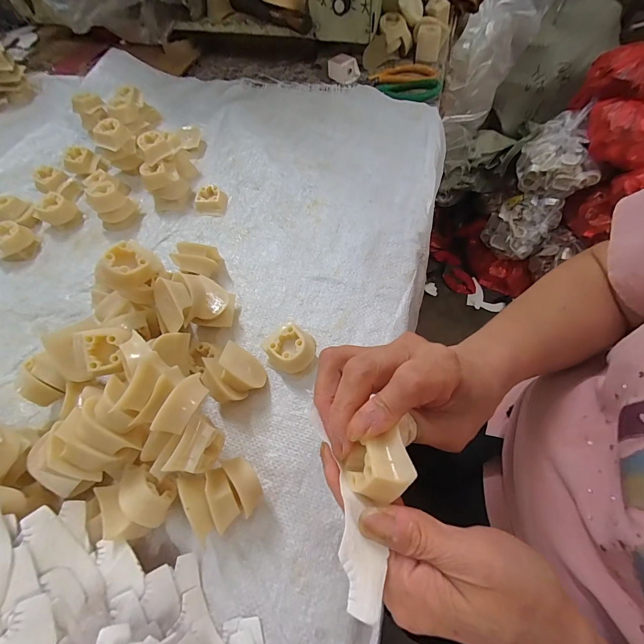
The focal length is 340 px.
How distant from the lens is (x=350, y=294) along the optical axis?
36.1 cm

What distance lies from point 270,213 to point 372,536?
370 mm

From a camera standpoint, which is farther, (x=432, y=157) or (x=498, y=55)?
(x=498, y=55)

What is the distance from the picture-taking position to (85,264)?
0.40 metres

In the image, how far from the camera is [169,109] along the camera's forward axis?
55.0 centimetres

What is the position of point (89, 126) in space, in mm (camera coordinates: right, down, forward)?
(-335, -283, 487)

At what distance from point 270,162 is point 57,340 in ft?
1.11

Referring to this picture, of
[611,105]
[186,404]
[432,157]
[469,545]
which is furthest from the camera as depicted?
[611,105]

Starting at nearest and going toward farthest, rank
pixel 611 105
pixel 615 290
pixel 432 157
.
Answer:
pixel 615 290 → pixel 432 157 → pixel 611 105

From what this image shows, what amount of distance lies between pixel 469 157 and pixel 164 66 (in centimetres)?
83.5

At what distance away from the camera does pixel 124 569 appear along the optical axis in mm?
220

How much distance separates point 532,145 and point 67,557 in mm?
1357

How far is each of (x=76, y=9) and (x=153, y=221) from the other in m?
0.43

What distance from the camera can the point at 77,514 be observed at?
0.23m

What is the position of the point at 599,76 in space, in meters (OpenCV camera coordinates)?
(0.771, -0.683, 0.938)

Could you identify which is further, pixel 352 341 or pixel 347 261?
pixel 347 261

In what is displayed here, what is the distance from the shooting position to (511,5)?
0.91 metres

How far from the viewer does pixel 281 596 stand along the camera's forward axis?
0.780ft

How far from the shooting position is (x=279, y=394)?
0.31 metres

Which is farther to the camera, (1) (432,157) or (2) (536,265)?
(2) (536,265)

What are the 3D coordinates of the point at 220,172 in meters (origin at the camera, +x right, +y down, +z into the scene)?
(-0.143, -0.210, 0.475)

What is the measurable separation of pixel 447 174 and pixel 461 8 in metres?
0.40

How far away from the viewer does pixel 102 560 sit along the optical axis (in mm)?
219
